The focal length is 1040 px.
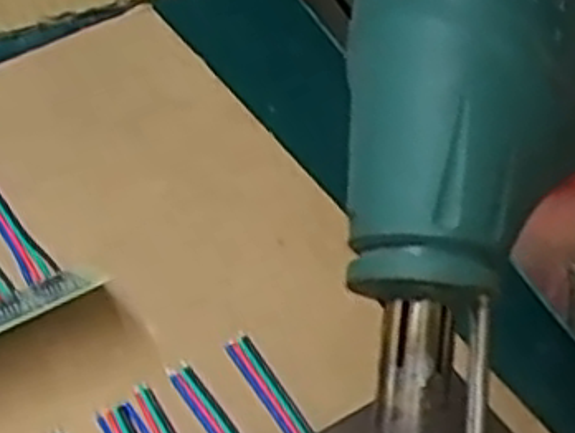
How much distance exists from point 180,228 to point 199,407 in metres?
0.06

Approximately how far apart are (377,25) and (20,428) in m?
0.12

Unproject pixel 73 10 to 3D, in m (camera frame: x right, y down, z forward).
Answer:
(-0.087, -0.083, 0.416)

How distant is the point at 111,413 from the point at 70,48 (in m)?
0.15

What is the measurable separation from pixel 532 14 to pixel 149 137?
5.95 inches

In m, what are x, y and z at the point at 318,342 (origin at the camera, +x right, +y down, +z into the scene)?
(0.008, 0.031, 0.261)

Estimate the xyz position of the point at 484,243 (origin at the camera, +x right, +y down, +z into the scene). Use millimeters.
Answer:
(34, 5, 179)

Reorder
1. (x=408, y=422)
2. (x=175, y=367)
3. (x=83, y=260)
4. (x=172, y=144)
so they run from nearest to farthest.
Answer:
(x=408, y=422) → (x=175, y=367) → (x=83, y=260) → (x=172, y=144)

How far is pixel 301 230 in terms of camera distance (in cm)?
28.3

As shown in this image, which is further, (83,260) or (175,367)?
(83,260)

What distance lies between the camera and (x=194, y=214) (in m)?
0.29

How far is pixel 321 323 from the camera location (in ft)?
0.86

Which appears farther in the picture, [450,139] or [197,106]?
[197,106]

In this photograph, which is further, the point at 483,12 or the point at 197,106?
the point at 197,106

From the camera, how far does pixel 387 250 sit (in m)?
0.18

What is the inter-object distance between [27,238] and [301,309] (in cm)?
7.8

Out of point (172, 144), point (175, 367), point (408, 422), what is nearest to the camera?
point (408, 422)

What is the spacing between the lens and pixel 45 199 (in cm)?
29.2

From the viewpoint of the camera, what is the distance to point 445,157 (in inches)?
6.99

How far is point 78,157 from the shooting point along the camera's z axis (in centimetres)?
30.6

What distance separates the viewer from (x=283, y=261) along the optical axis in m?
0.28

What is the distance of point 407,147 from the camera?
0.602ft

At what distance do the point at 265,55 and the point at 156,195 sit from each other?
5.04 inches
